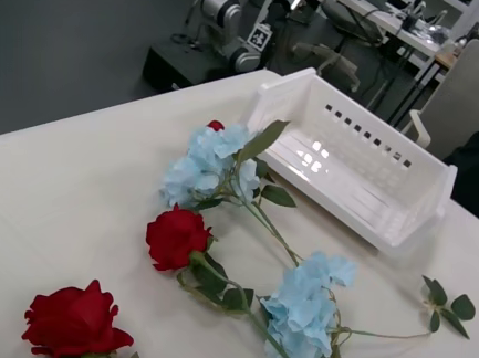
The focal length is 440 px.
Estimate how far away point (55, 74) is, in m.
2.166
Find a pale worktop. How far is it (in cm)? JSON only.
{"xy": [56, 206], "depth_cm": 52.7}
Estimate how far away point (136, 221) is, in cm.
56.5
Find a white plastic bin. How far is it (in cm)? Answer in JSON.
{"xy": [349, 166], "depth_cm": 92.5}
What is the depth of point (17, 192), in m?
0.516
